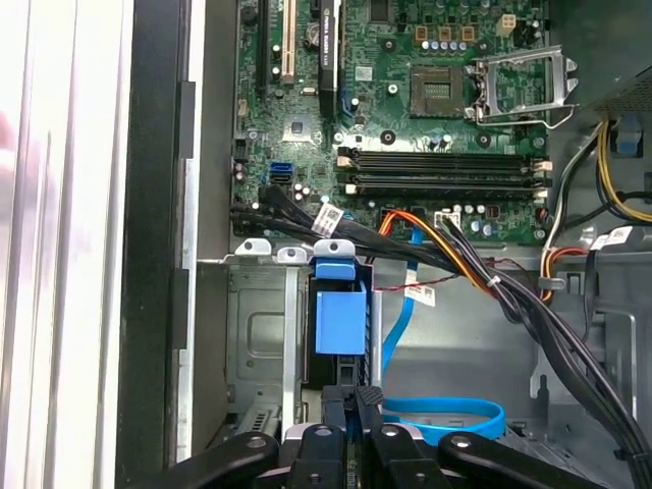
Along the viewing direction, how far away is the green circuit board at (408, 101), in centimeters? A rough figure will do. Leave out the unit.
32
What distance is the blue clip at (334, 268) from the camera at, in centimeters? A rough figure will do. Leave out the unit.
17
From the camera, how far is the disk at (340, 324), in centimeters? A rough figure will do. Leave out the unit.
17
